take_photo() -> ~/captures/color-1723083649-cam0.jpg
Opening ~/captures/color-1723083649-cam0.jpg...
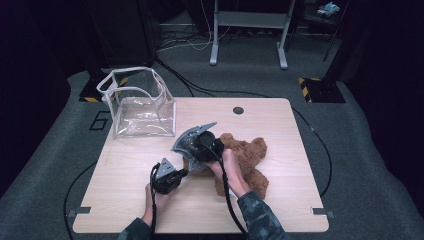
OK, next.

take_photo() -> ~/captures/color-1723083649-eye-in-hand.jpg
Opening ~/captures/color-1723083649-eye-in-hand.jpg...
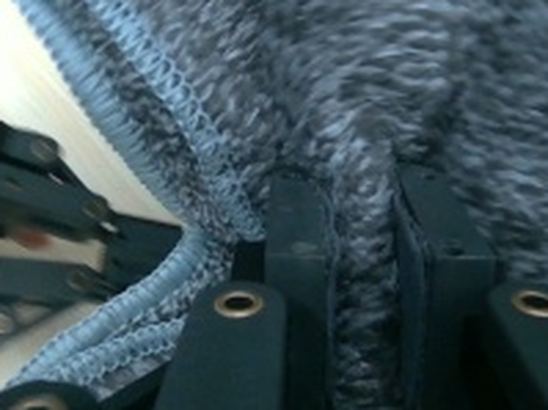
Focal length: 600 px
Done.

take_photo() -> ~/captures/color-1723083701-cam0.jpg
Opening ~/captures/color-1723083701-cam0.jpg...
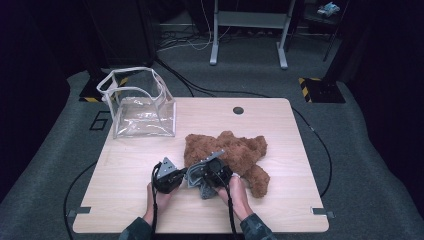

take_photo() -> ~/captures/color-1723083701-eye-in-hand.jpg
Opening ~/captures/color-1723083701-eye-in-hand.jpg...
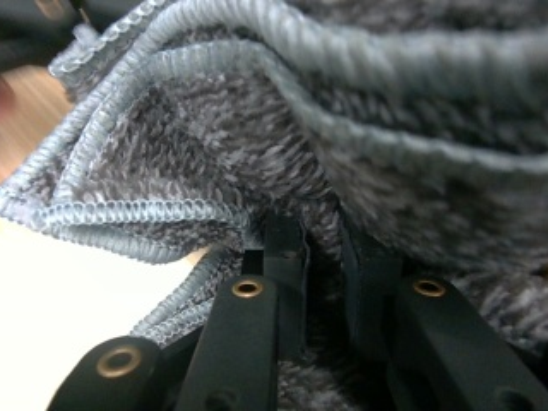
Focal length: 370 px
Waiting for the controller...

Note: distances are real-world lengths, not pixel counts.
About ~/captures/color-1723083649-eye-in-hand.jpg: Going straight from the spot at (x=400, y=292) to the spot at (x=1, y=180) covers 5 inches.
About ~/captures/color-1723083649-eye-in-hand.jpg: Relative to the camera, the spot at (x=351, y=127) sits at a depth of 4 inches.
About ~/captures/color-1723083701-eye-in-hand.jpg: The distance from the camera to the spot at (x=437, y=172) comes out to 2 inches.
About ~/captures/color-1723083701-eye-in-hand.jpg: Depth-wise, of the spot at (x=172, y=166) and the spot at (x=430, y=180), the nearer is the spot at (x=430, y=180).
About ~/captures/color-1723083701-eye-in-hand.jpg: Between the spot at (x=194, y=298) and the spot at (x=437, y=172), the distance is 3 inches.
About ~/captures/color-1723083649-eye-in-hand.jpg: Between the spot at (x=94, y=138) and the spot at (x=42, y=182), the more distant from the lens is the spot at (x=94, y=138).
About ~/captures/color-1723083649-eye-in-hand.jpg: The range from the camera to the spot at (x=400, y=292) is 4 inches.
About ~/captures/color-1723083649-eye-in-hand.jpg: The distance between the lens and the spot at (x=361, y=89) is 4 inches.
